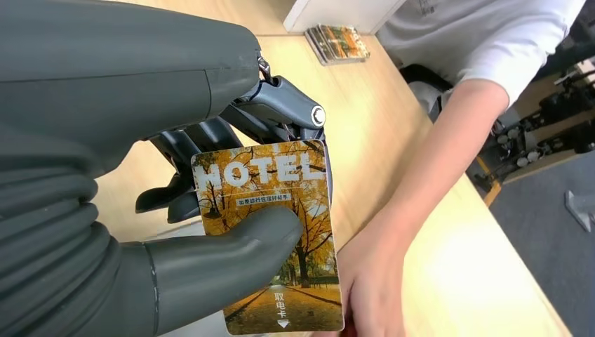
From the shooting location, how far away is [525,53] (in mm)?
398

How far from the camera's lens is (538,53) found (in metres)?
0.399

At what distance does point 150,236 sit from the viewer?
21.1 cm

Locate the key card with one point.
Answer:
[309,246]
